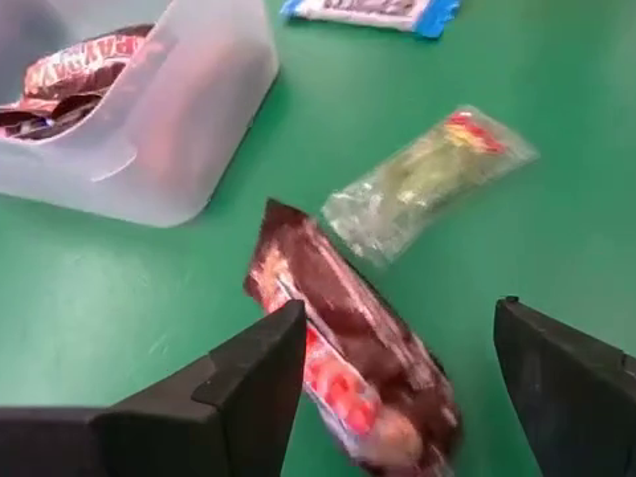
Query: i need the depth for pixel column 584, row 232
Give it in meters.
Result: ~0.133 meters
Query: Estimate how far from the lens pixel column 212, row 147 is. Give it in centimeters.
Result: ~18.6 centimeters
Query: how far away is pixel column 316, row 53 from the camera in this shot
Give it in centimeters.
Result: ~21.9 centimeters
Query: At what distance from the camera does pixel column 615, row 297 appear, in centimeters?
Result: ~12.1 centimeters
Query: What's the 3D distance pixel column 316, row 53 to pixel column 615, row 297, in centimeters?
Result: ~17.4 centimeters
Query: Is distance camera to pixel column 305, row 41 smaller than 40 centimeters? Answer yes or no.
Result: Yes
